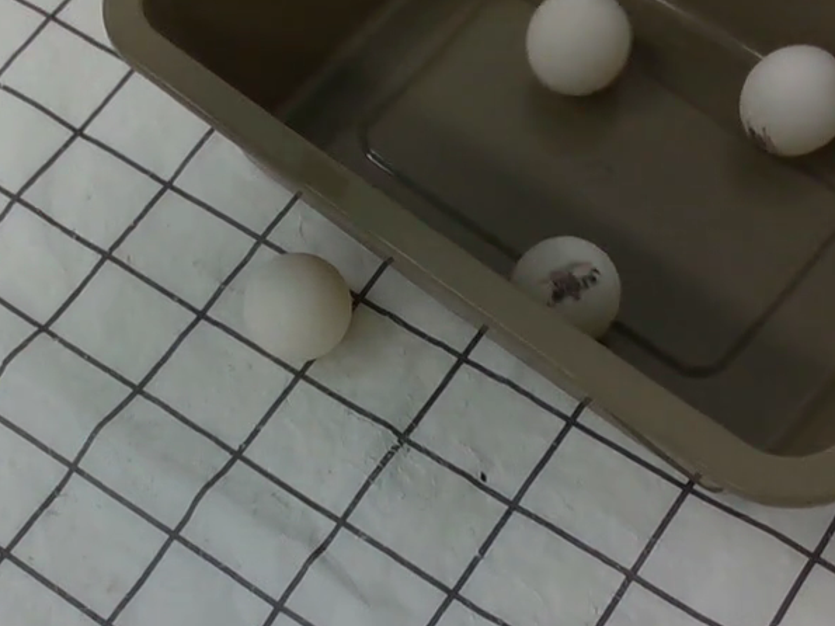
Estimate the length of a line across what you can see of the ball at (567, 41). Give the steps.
True span ≈ 4.2 cm
Opposite edges: (526, 41), (632, 41)
Apparent span = 632 - 526 = 106 px
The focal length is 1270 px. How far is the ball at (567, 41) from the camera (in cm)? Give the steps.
Depth = focal length × true span / apparent span = 1270 × 4.2 / 106 = 50.3 cm
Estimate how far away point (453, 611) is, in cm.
44.0
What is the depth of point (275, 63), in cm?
51.5
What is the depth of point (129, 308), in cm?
49.3
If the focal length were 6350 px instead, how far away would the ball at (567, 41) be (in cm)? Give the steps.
Depth = focal length × true span / apparent span = 6350 × 4.2 / 106 = 251.6 cm
